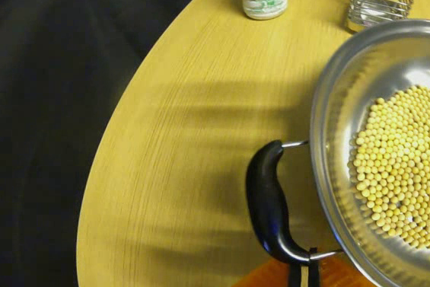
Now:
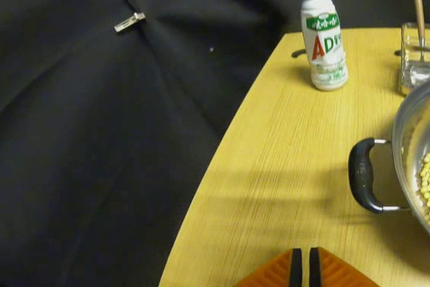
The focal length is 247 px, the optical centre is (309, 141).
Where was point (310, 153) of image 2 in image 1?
[225, 92]
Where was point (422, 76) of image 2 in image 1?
[375, 12]
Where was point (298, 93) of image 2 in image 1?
[226, 21]
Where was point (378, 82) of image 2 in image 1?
[322, 15]
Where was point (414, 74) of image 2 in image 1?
[366, 10]
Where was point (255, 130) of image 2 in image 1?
[168, 66]
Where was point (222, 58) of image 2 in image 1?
out of view
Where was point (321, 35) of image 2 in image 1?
out of view
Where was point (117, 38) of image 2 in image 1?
out of view
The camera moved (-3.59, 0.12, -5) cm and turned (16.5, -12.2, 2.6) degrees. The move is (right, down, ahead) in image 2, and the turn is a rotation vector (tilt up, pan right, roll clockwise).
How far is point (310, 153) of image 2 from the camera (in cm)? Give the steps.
In image 1: (225, 92)
Lens distortion: too large to triangulate
Estimated depth ≈ 31.1 cm
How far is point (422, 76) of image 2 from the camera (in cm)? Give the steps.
In image 1: (375, 12)
Lens distortion: too large to triangulate
Estimated depth ≈ 33.2 cm
